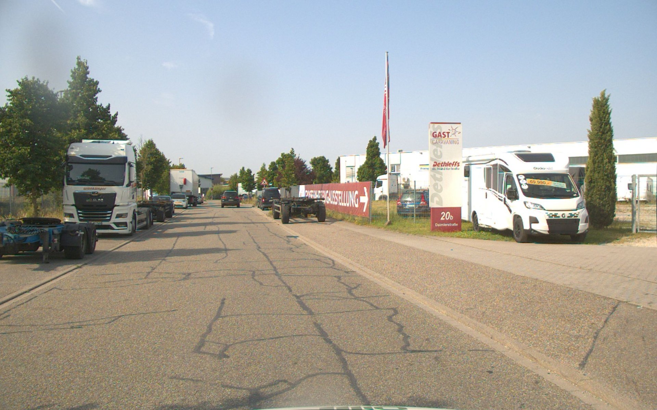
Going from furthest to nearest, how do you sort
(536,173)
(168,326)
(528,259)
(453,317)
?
(536,173), (528,259), (453,317), (168,326)

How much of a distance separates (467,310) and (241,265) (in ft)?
21.9

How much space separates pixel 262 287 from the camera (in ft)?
32.2

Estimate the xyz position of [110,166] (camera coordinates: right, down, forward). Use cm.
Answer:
(-884, -132, 2190)

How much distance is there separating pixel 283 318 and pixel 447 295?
9.35 ft

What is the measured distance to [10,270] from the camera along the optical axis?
1269 centimetres

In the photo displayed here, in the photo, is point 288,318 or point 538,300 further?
point 538,300

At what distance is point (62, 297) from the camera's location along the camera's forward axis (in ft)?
30.5

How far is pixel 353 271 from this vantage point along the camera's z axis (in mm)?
12092

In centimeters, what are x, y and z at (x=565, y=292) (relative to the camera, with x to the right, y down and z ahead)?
(345, 129, 823)

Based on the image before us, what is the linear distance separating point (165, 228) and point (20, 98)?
1008 cm

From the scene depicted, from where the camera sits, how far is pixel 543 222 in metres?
16.1

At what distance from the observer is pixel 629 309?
23.6ft

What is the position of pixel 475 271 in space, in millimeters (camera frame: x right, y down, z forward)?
(2782, 1315, 10859)

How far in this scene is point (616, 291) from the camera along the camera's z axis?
833 centimetres

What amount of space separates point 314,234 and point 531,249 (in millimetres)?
10258

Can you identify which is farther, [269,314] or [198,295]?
[198,295]

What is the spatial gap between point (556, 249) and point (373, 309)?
8007mm

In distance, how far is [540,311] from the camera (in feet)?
23.8

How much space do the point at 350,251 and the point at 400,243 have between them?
6.45 feet

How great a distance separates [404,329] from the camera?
22.3ft

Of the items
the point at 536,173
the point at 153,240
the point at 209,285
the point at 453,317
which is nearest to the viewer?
the point at 453,317

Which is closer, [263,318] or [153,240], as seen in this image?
[263,318]
